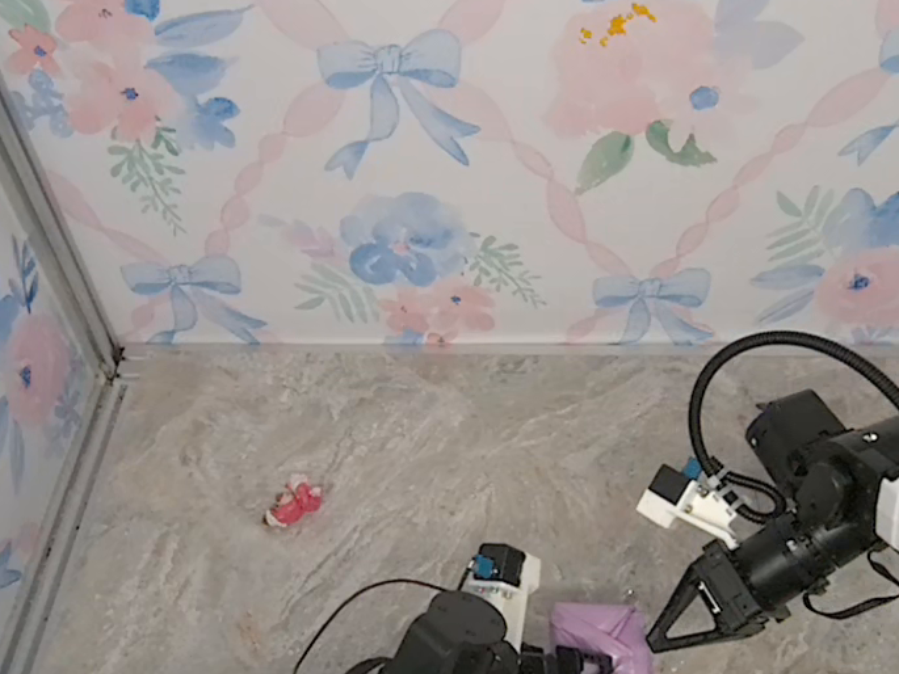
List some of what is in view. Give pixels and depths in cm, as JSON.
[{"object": "red pink toy figure", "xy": [295, 500], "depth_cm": 106.2}]
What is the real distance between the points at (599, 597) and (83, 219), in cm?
72.9
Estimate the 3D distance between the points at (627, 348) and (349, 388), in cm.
36.6
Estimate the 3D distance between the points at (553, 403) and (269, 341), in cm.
38.7
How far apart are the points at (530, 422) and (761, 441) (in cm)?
44.4
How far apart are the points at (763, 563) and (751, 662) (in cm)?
27.0
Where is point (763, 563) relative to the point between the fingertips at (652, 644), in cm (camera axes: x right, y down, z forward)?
7.5, -7.2, -5.7
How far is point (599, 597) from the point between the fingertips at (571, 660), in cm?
18.4
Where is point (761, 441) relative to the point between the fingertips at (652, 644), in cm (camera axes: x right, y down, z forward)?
8.2, -16.5, -2.5
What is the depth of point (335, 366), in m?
1.240
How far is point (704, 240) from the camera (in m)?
1.165
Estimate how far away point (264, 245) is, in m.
1.159
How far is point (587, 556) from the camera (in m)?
1.054
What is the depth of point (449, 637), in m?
0.648
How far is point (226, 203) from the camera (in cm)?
112.2
